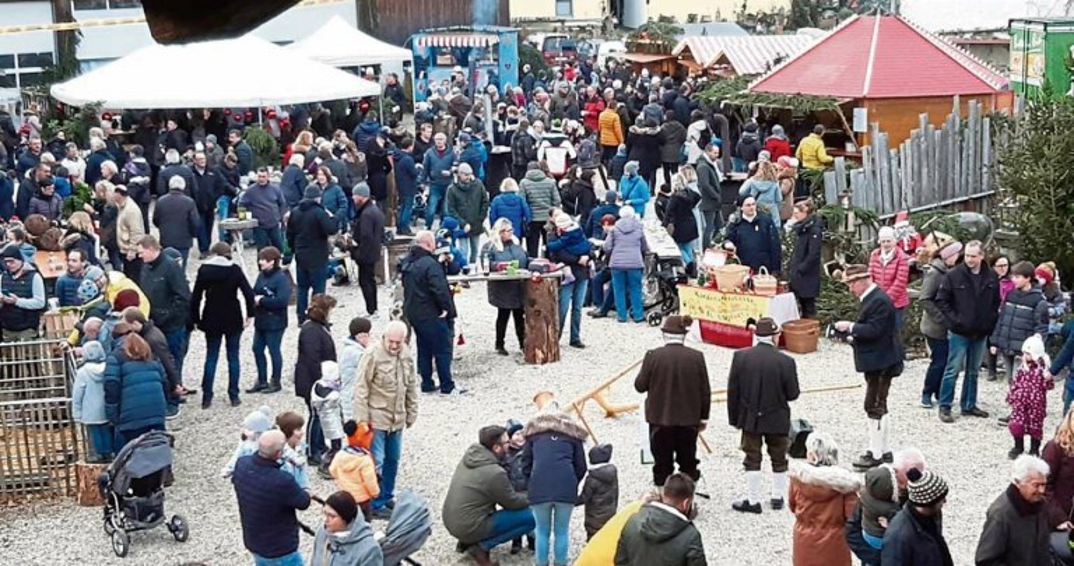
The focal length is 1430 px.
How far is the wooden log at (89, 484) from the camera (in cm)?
1035.9
